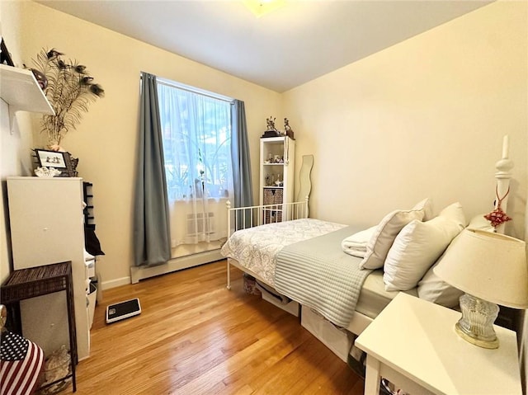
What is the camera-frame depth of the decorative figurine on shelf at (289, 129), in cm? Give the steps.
Edges: (285, 117), (294, 140)
Real size parallel to the image plane ≈ 38.5 cm
Apparent size = sqrt((294 - 285)^2 + (140 - 117)^2) = 25 px
Focal length ≈ 210 px
Depth = focal length * real size / apparent size = 210 * 38.5 / 25 = 323.4 cm
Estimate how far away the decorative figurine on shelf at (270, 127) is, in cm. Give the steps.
Edges: (271, 116), (271, 137)
Real size parallel to the image plane ≈ 35.4 cm
Apparent size = 137 - 116 = 21 px
Depth = focal length * real size / apparent size = 210 * 35.4 / 21 = 354.0 cm
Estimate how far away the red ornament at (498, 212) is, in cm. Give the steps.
Edges: (496, 189), (497, 227)
Real size parallel to the image plane ≈ 25.8 cm
Apparent size = sqrt((497 - 496)^2 + (227 - 189)^2) = 38 px
Depth = focal length * real size / apparent size = 210 * 25.8 / 38 = 142.6 cm
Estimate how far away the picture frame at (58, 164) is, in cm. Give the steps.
Edges: (36, 160), (77, 165)
Real size parallel to the image plane ≈ 31.1 cm
Apparent size = sqrt((77 - 36)^2 + (165 - 160)^2) = 41 px
Depth = focal length * real size / apparent size = 210 * 31.1 / 41 = 159.3 cm
